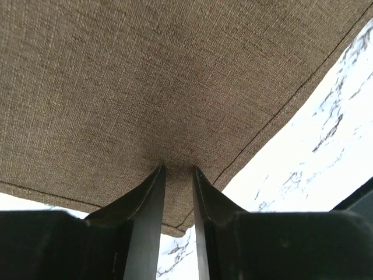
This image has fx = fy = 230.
lateral gap to the cloth at [145, 75]: 0.6 in to the left
